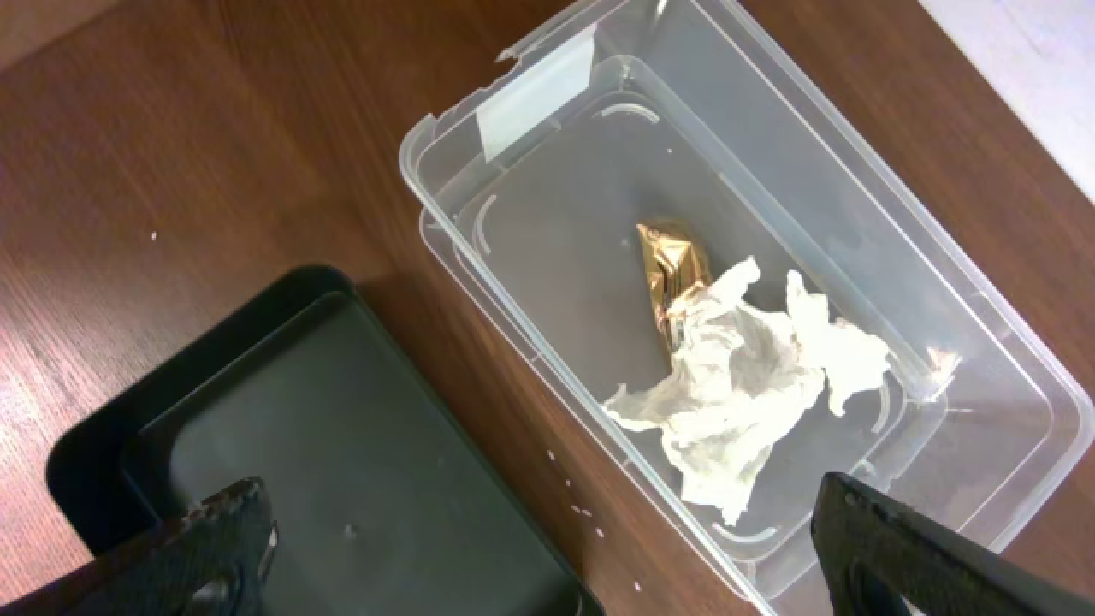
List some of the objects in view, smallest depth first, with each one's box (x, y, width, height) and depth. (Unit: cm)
1. crumpled white tissue: [602, 257, 286, 268]; 30.3 cm
2. black tray: [46, 267, 556, 349]; 33.2 cm
3. gold foil wrapper: [636, 221, 76, 138]; 33.4 cm
4. clear plastic bin: [400, 0, 693, 613]; 37.4 cm

